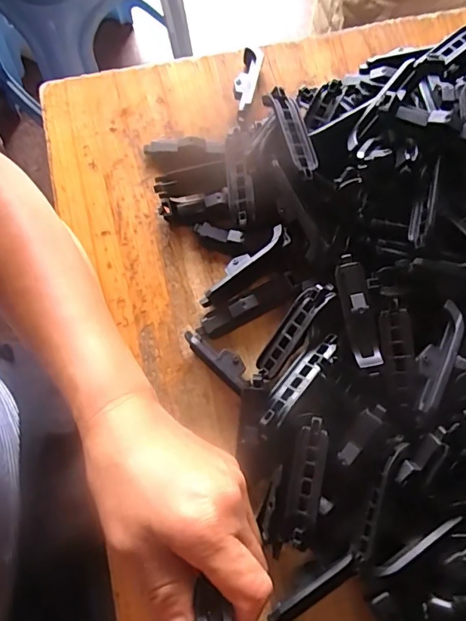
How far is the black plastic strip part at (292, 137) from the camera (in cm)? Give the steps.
Endpoints: (272, 89), (313, 176)
Physical span ≈ 6.4 cm
Apparent span = √((313 - 272)² + (176 - 89)²) = 96 px
Focal length ≈ 470 px
Depth = focal length × physical span / apparent span = 470 × 6.4 / 96 = 31.3 cm
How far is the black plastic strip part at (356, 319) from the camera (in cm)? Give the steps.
Endpoints: (346, 254), (371, 369)
Physical span ≈ 7.3 cm
Apparent span = √((371 - 346)² + (369 - 254)²) = 118 px
Depth = focal length × physical span / apparent span = 470 × 7.3 / 118 = 29.1 cm
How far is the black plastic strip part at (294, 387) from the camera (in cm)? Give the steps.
Endpoints: (335, 335), (260, 424)
Physical span ≈ 7.1 cm
Apparent span = √((335 - 260)² + (424 - 335)²) = 116 px
Depth = focal length × physical span / apparent span = 470 × 7.1 / 116 = 28.8 cm
